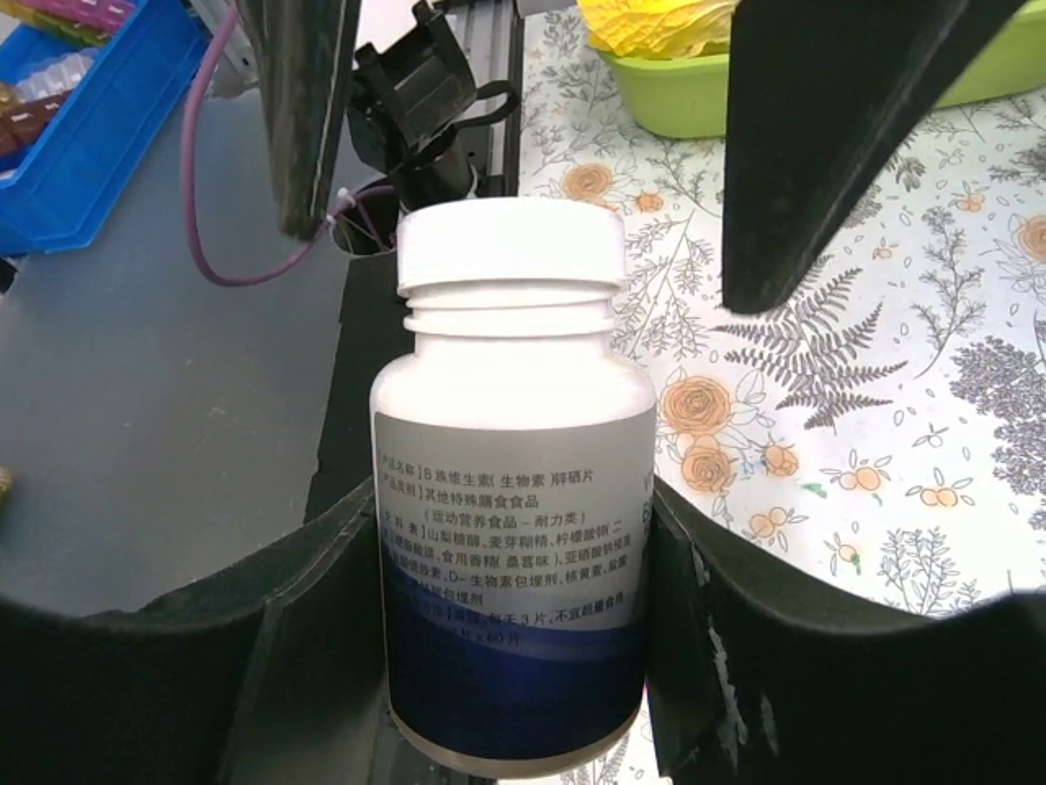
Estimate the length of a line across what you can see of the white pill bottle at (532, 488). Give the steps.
Real size ≈ 4.6 cm
Endpoints: (376, 488), (651, 488)
Size in pixels = 651 − 376 = 275 px
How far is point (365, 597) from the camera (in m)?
0.109
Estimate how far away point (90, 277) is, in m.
0.598
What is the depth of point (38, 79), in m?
0.669
